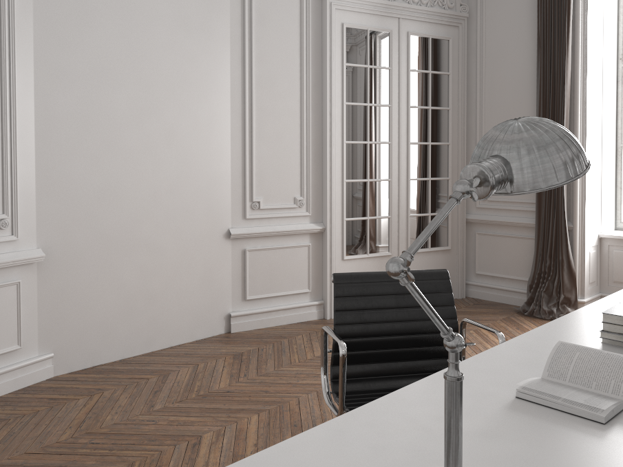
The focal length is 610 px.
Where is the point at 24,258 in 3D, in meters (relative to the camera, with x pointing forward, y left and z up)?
(3.65, 1.69, -0.14)

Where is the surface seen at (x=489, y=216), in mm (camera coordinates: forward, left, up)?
(5793, -1699, 165)

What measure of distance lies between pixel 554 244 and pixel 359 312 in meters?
3.49

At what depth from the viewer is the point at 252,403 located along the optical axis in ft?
11.5

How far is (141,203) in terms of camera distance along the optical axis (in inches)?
167

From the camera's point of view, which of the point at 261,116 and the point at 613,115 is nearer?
the point at 261,116

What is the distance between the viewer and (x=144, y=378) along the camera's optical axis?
390 centimetres

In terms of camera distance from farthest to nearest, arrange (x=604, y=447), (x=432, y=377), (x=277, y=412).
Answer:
(x=277, y=412)
(x=432, y=377)
(x=604, y=447)

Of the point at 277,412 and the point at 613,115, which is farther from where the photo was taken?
the point at 613,115

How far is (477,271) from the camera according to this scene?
234 inches

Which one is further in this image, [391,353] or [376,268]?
[376,268]

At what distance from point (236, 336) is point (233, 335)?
48 millimetres

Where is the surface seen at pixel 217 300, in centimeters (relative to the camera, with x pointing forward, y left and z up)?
(478, 73, -51)

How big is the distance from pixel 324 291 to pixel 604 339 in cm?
332

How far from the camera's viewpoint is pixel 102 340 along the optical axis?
4.15 meters

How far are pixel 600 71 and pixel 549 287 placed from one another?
196cm

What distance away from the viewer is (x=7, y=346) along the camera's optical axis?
3.66 meters

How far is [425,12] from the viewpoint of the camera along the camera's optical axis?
5408mm

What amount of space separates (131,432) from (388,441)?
2.14 metres

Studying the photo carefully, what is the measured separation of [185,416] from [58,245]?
1.39 meters

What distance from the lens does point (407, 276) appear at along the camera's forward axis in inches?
36.4

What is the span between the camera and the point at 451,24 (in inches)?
220

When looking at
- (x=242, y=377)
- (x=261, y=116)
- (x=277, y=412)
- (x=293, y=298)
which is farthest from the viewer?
(x=293, y=298)
